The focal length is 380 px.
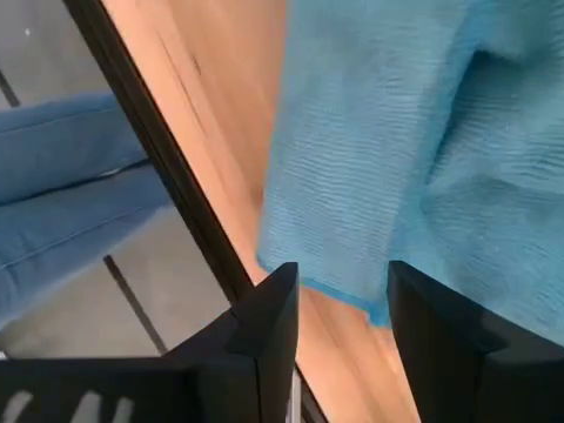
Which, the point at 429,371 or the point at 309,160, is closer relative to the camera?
the point at 429,371

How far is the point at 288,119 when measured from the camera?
5.40 inches

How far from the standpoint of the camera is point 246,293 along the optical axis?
20.1 centimetres

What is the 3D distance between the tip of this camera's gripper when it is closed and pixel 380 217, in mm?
33

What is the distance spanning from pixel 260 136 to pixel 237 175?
2.3 centimetres

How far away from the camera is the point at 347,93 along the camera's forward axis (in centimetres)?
12.4

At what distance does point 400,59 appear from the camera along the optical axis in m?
0.113

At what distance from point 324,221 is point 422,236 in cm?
3.6

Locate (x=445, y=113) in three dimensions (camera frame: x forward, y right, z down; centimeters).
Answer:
(11.3, 5.0, -3.0)

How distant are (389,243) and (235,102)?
86mm

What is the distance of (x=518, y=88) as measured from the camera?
0.105 metres

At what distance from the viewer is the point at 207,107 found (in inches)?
6.63

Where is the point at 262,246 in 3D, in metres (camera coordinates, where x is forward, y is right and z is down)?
(0.160, -0.008, 0.014)

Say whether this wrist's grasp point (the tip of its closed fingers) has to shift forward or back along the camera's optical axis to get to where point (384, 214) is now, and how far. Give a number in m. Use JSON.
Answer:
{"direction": "forward", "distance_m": 0.022}

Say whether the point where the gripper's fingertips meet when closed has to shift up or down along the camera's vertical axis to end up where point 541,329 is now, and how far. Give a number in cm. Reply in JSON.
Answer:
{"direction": "down", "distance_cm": 2.3}

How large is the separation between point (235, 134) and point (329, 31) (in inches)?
2.48

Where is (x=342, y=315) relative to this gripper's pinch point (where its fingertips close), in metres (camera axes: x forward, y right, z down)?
(0.067, 0.010, 0.029)

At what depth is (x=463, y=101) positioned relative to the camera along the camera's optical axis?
0.379ft

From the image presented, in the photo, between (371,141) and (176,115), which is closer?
(371,141)

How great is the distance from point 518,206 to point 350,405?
134 mm

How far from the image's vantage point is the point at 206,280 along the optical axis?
130.9 centimetres

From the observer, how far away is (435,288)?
8.3 cm

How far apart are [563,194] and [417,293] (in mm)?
67

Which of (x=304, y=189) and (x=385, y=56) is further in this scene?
(x=304, y=189)

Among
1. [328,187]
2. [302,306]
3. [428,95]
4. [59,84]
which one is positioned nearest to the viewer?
[428,95]

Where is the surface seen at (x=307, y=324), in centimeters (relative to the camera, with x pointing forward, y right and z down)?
(18.7, 1.3, 5.6)

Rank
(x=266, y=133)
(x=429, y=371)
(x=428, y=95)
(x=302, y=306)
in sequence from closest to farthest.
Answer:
(x=429, y=371) → (x=428, y=95) → (x=266, y=133) → (x=302, y=306)
